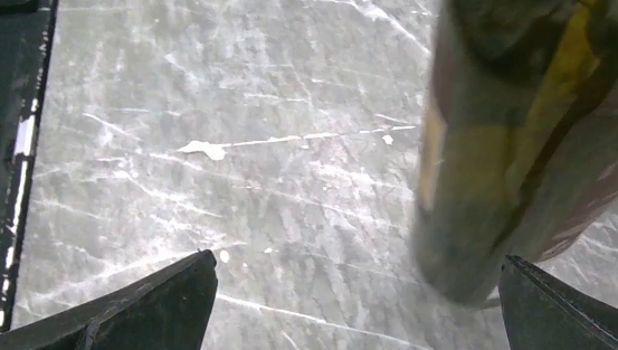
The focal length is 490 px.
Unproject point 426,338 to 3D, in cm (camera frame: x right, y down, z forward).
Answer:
(7.4, 10.3, 29.4)

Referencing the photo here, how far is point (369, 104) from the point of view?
373 mm

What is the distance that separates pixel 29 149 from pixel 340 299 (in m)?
0.251

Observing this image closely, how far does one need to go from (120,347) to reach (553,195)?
0.124 meters

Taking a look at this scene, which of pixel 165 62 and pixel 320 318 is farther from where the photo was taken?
pixel 165 62

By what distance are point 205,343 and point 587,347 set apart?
0.265m

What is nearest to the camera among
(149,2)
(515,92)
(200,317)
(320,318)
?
(515,92)

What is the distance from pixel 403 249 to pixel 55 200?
24.4cm

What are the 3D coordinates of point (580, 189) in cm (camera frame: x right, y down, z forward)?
(8.2, 0.4, 13.8)

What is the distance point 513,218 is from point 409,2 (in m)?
0.302

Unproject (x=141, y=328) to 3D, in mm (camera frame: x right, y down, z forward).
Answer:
(-36, 33, 107)

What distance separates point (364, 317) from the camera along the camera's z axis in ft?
0.998

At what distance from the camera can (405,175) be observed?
345 millimetres

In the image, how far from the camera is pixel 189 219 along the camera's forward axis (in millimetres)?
344

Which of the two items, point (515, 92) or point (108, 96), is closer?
point (515, 92)

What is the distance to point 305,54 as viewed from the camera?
399 mm

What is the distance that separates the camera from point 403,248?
1.053ft

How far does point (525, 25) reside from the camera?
103 mm

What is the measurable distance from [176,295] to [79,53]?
1.148 feet

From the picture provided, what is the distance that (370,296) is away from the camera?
309 mm

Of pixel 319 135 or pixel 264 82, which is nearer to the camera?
pixel 319 135

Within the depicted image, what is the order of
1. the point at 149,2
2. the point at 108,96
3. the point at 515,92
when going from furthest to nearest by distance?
the point at 149,2
the point at 108,96
the point at 515,92

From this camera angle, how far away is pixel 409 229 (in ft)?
1.070
